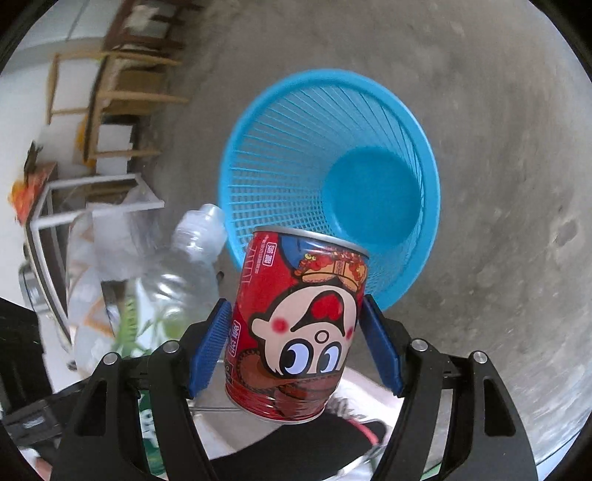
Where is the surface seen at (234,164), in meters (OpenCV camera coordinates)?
(-0.071, -0.097, 0.255)

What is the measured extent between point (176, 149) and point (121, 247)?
0.844 meters

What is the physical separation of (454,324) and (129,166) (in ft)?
6.707

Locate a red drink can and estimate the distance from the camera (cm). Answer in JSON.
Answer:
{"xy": [299, 325], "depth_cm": 8.7}

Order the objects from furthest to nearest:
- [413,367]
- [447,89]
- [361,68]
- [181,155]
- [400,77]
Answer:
[181,155] > [361,68] > [400,77] > [447,89] > [413,367]

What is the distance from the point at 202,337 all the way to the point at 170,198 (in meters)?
0.995

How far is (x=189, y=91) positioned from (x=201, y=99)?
140 millimetres

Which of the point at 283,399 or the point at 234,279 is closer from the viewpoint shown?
the point at 283,399

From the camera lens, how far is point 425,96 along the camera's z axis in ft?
0.867

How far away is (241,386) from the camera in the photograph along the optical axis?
0.089 meters

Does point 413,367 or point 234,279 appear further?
point 234,279

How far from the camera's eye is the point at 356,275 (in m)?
0.098

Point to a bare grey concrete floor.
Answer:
[499, 185]

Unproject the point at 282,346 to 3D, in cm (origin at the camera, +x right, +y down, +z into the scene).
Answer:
(-0.4, 4.1, 8.6)

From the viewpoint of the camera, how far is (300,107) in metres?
0.213

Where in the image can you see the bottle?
(185, 266)

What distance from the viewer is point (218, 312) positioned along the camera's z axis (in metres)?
0.100

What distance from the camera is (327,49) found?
34.5cm

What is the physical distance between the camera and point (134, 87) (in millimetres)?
801

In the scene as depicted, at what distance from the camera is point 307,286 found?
0.292 feet
